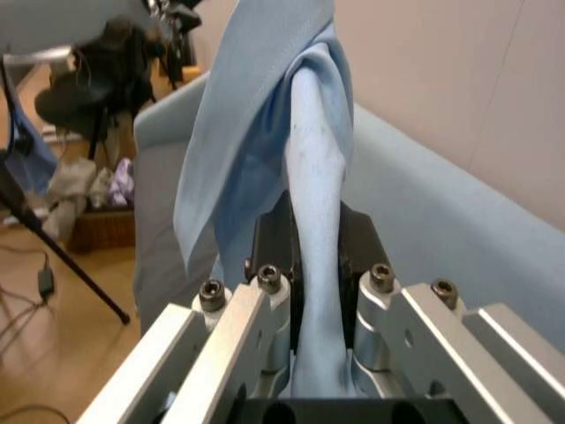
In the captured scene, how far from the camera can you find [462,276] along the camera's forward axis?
57.5cm

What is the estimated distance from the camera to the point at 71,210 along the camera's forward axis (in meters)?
1.381

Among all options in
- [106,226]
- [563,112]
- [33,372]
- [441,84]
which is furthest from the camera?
[106,226]

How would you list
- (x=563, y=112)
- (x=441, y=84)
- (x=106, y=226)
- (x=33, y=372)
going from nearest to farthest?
(x=563, y=112) → (x=441, y=84) → (x=33, y=372) → (x=106, y=226)

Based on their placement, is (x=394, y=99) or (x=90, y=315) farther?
(x=90, y=315)

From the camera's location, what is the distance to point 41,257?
140.4 cm

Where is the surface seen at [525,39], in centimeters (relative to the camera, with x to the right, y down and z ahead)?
(45.1, -23.9, 51.9)

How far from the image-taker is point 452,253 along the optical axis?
594mm

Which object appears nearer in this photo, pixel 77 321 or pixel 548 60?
pixel 548 60

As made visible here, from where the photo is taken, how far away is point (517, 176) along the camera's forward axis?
0.564m

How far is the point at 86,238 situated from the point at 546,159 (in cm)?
175.4

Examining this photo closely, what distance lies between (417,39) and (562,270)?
19.19 inches

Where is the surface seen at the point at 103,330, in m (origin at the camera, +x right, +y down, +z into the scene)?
(-0.711, 0.356, 1.150)

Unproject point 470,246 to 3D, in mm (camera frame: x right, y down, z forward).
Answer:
(378, 48, 560)

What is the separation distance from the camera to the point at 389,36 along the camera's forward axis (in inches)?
31.07

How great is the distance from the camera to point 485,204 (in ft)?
1.840

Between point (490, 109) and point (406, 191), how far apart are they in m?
0.204

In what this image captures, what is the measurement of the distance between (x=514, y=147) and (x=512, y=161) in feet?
0.066

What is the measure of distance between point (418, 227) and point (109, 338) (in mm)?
1153

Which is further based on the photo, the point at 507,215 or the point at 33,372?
the point at 33,372

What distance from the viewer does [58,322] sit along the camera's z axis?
1.161m

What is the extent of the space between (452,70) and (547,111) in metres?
0.198

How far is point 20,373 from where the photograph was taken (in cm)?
101.4
